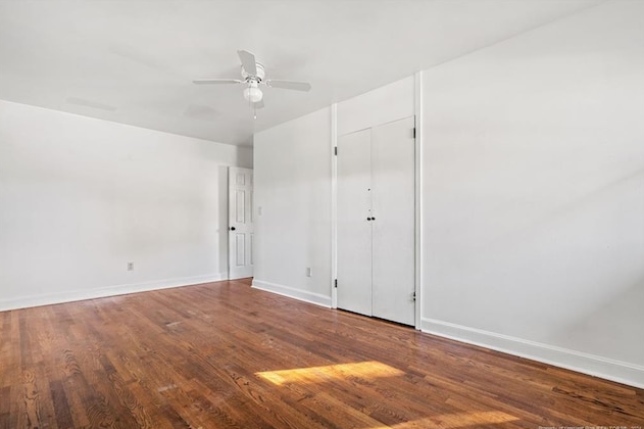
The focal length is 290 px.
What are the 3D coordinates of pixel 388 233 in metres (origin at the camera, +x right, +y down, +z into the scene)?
(0.73, 0.21, 3.23)

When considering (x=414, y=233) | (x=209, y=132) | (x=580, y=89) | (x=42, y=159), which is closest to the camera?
(x=580, y=89)

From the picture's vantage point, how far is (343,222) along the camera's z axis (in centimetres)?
370

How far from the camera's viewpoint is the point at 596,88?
2077mm

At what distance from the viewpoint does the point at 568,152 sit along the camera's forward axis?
85.2 inches

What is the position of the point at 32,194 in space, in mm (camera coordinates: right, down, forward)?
(-3766, -260, 3822)

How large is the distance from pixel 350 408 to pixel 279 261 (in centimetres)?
298

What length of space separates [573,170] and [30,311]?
5.81 meters

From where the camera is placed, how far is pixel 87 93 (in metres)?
3.41

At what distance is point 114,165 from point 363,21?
4.19 metres

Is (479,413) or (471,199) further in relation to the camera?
(471,199)

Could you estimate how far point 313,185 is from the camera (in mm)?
4068

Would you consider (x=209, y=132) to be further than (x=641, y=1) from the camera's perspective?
Yes

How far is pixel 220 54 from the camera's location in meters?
2.61

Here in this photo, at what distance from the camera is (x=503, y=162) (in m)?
2.45

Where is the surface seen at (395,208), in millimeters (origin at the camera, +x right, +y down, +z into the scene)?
(790, -61, 3172)

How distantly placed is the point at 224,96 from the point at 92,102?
1707mm

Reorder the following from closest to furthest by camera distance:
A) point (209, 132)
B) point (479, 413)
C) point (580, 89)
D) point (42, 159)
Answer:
point (479, 413) → point (580, 89) → point (42, 159) → point (209, 132)

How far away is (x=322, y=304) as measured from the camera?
3871mm

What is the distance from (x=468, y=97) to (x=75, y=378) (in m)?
3.80

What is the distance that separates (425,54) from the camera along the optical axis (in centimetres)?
267

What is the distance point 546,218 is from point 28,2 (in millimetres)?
3989

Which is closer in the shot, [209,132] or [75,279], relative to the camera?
[75,279]
